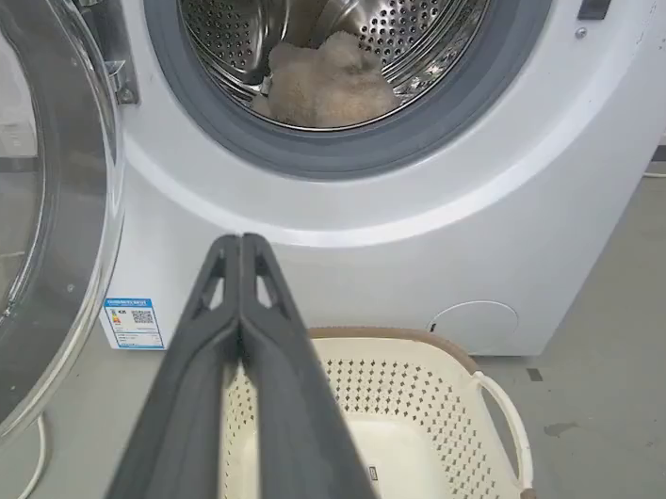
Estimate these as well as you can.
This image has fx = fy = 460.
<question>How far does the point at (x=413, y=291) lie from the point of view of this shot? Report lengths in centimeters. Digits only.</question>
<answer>59.1</answer>
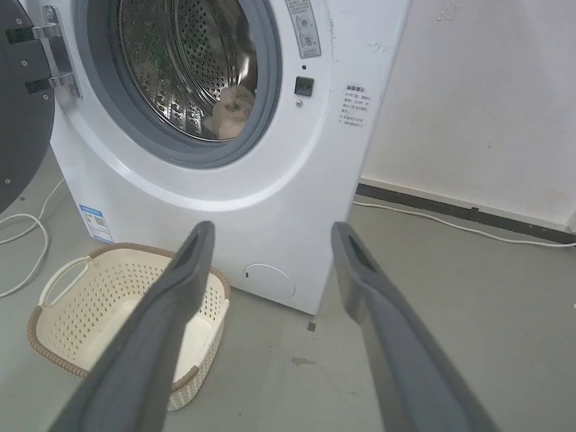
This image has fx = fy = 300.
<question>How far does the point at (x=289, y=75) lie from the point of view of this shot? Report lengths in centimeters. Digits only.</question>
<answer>37.2</answer>
